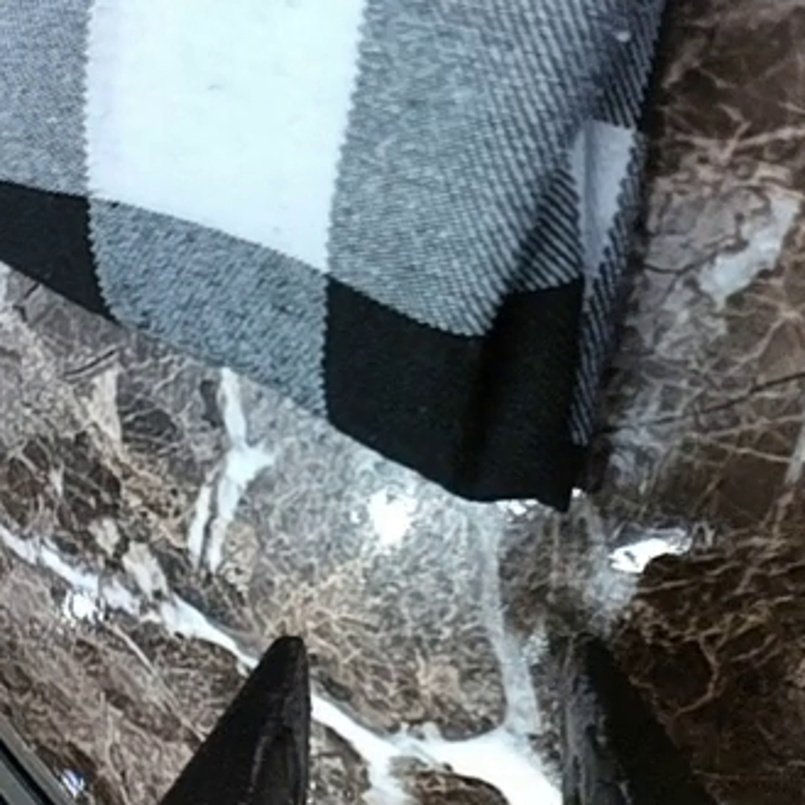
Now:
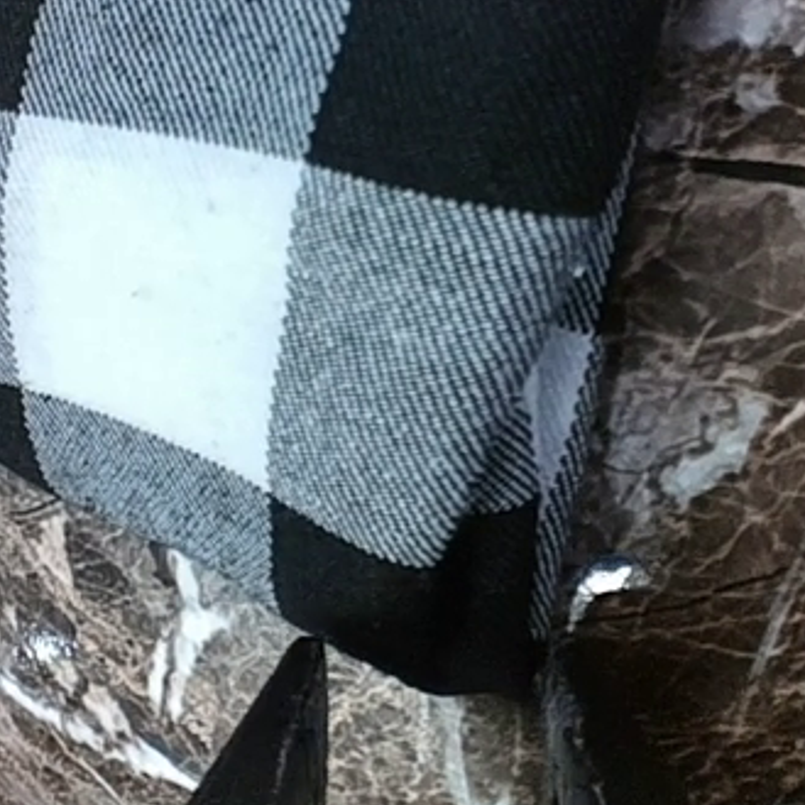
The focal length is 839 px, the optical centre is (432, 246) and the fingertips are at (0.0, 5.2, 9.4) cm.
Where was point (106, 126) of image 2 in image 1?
out of view
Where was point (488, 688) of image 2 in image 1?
[528, 492]
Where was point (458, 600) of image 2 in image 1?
[503, 386]
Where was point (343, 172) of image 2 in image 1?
out of view
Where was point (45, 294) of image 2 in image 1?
[122, 97]
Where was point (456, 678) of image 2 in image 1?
[498, 476]
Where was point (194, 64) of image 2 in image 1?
out of view
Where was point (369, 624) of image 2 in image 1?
[415, 408]
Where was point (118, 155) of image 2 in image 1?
out of view
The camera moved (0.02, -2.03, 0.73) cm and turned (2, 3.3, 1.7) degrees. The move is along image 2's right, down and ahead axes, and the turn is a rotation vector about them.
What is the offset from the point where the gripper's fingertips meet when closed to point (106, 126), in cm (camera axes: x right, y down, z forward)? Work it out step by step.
Match in image 1: out of view, so can't triangulate
Depth by eye ≈ 8.7 cm
Right of the camera ≈ -3.6 cm
Down from the camera ≈ -1.3 cm
Offset = (right, down, depth) − fingertips = (-3.6, -1.3, 8.7) − (0.0, 5.2, 9.4) = (-3.6, -6.5, -0.7) cm
Between the fingers? no
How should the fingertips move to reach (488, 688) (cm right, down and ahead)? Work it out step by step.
Match in image 1: (528, 492)
Lens distortion: too large to triangulate
Depth by eye ≈ 9.1 cm
Right of the camera ≈ 0.7 cm
Down from the camera ≈ 5.3 cm
Offset = (right, down, depth) − fingertips = (0.7, 5.3, 9.1) − (0.0, 5.2, 9.4) = (0.7, 0.1, -0.3) cm
Between the fingers? yes
